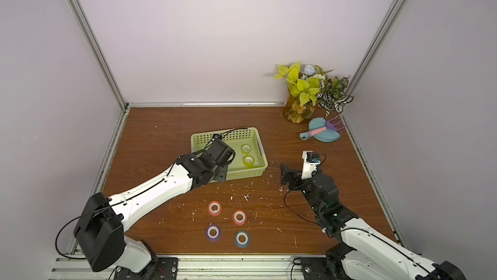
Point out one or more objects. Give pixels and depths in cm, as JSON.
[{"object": "amber vase with flowers", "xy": [297, 113], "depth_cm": 109.9}, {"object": "blue tape roll", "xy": [242, 237], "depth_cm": 81.0}, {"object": "pink purple toy rake", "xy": [329, 126], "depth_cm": 113.3}, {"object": "green leafy plant", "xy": [328, 94], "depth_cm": 91.0}]
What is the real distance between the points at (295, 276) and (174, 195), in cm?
51.8
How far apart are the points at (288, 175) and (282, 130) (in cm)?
40.1
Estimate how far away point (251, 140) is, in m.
1.06
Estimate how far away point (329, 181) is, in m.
0.64
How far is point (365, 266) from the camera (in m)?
0.58
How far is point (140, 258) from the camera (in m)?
0.60
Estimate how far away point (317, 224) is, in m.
0.64
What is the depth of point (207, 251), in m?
0.79
